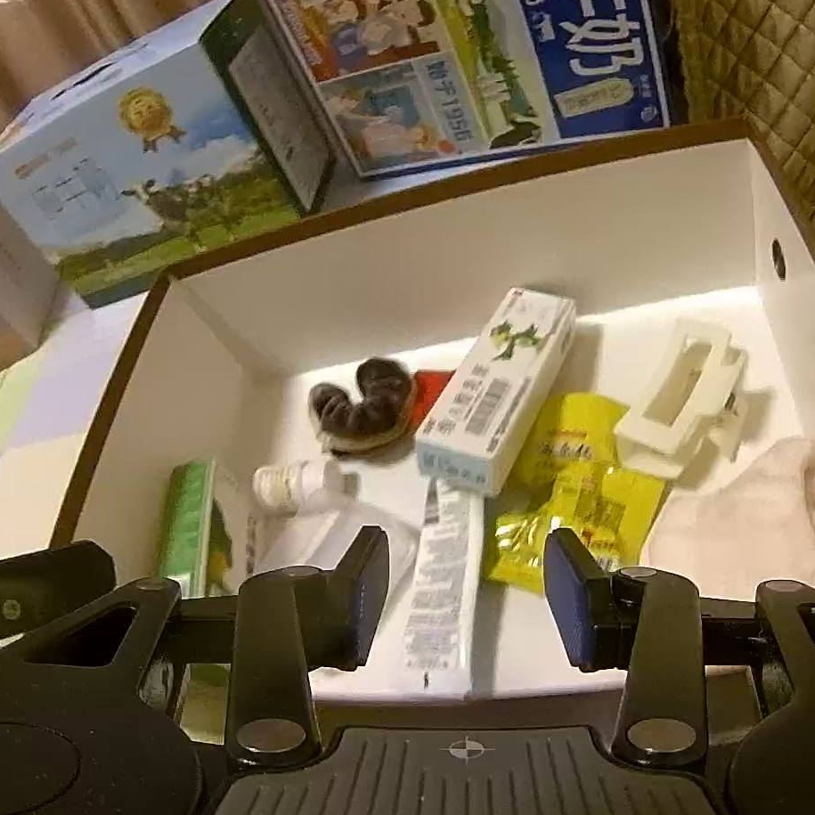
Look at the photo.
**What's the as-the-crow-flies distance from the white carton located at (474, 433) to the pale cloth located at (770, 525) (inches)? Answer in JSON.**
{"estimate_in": 5}

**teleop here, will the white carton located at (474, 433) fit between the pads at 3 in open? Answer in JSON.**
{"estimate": true}

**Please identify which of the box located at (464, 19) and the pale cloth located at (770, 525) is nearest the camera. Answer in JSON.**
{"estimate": "pale cloth"}

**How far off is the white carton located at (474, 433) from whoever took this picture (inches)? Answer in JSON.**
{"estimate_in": 12}

